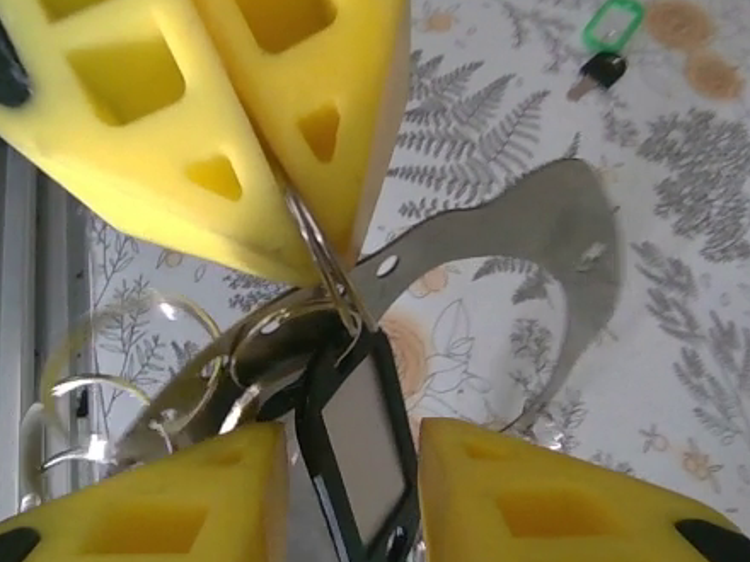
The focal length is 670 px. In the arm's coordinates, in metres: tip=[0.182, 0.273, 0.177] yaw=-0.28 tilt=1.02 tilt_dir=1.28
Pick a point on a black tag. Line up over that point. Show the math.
Black tag: at (358, 464)
Spot straight below the gripper: (354, 461)
Gap right in the picture ~ 0.001 m
Gap up in the picture ~ 0.000 m
Picture right, in the arm's axes = (cos(yaw), sin(yaw)) = (cos(-0.28), sin(-0.28)) = (0.961, -0.276)
Picture up, in the arm's axes = (-sin(yaw), cos(yaw)) = (0.276, 0.961)
Move = gap right * picture right + gap up * picture up = 0.001 * (0.961, -0.276) + 0.000 * (0.276, 0.961) = (0.001, 0.000) m
Goal = tip + move = (0.182, 0.273) + (0.001, 0.000) = (0.183, 0.273) m
Distance to move = sqrt(0.001**2 + 0.000**2) = 0.001 m
Already lined up (within 0.02 m)? 0.001 < 0.02, so yes
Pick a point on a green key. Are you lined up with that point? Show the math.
Green key: at (605, 41)
Spot straight below the gripper: (354, 461)
Gap right in the picture ~ 0.141 m
Gap up in the picture ~ 0.240 m
Picture right, in the arm's axes = (cos(yaw), sin(yaw)) = (cos(-0.28), sin(-0.28)) = (0.961, -0.276)
Picture up, in the arm's axes = (-sin(yaw), cos(yaw)) = (0.276, 0.961)
Move = gap right * picture right + gap up * picture up = 0.141 * (0.961, -0.276) + 0.240 * (0.276, 0.961) = (0.202, 0.192) m
Goal = tip + move = (0.182, 0.273) + (0.202, 0.192) = (0.384, 0.465) m
Distance to move = sqrt(0.202**2 + 0.192**2) = 0.279 m
Lined up (within 0.02 m)? 0.279 >= 0.02, so no
